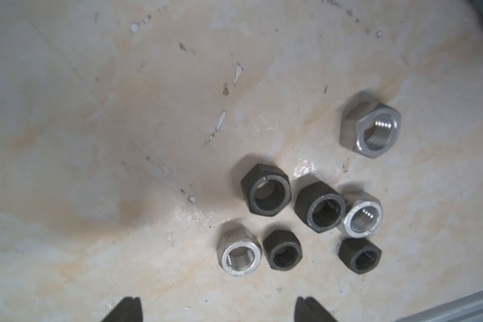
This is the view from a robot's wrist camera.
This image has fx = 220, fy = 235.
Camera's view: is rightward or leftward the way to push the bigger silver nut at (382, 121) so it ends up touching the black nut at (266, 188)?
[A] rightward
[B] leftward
[B]
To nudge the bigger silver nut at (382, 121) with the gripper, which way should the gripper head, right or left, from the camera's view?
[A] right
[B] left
[A]
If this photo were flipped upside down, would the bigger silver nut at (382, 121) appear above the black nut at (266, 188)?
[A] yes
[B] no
[B]
